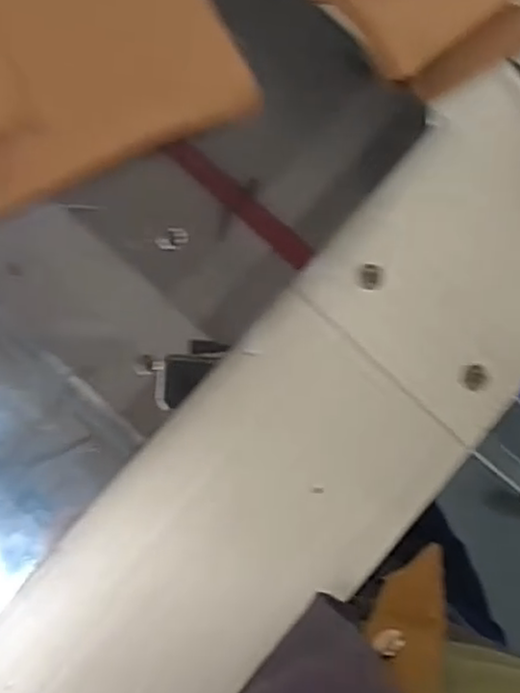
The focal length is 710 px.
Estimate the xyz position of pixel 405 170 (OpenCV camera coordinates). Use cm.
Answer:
(6.8, -8.2, 33.2)

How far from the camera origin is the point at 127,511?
311mm

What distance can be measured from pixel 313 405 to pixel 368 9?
17.8 cm

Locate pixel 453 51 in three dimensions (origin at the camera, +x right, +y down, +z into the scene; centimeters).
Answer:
(8.7, -13.3, 32.0)

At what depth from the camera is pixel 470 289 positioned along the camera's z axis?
1.094 ft

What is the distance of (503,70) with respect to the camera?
0.345m

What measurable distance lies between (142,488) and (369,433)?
104 mm

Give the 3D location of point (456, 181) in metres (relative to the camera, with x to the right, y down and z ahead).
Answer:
(0.092, -0.077, 0.333)

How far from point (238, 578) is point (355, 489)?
2.54 inches

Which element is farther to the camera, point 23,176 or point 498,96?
point 498,96

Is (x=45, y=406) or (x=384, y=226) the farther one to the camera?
(x=384, y=226)

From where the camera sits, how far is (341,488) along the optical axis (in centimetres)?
32.4

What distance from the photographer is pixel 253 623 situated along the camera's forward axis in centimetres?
31.5

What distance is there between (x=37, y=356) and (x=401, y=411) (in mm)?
163

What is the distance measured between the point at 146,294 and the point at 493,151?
0.176m

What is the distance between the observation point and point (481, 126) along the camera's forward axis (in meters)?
0.338

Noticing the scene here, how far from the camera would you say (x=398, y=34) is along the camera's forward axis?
311mm

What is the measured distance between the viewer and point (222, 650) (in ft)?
1.026

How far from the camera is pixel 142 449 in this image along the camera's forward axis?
12.30 inches

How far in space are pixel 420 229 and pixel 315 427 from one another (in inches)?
4.09
